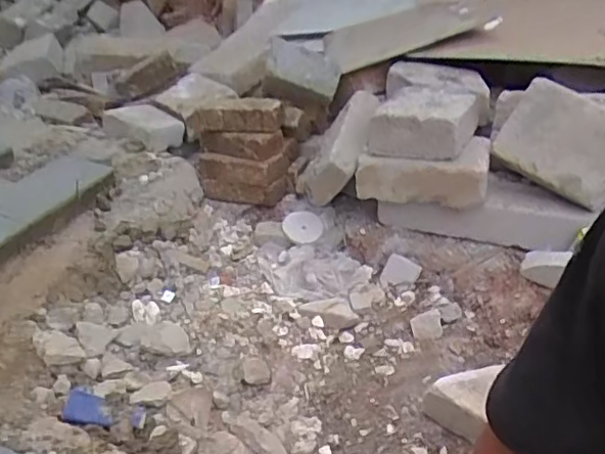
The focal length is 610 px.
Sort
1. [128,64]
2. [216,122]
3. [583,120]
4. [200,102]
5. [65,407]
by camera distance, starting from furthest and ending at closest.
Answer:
[128,64]
[200,102]
[216,122]
[583,120]
[65,407]

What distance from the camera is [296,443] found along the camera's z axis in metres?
1.012

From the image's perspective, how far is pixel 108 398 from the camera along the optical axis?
40.66 inches

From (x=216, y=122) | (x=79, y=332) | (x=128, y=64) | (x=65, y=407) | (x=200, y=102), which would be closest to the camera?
(x=65, y=407)

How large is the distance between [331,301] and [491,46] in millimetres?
899

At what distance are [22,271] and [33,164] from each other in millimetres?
493

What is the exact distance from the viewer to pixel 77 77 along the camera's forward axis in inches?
83.11

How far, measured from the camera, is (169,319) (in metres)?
1.235

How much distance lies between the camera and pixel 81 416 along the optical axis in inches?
39.08

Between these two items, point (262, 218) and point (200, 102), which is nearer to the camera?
point (262, 218)

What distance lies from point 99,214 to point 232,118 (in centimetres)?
40.0

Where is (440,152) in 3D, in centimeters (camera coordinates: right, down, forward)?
(30.5, -16.3, 134.0)

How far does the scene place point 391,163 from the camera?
53.67 inches

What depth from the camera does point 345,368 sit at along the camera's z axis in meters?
1.182

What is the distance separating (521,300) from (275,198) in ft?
2.348

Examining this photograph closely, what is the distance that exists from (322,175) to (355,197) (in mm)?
162

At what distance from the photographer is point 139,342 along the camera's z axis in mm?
1167

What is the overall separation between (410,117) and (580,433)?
108.1cm

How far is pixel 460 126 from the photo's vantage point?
4.473 feet

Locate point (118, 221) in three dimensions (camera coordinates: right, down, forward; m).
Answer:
(-0.437, -0.013, 1.442)

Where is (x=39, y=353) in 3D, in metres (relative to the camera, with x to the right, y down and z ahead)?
(-0.473, 0.227, 1.093)

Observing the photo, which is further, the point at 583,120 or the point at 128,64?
the point at 128,64

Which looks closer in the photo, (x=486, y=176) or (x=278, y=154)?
(x=486, y=176)
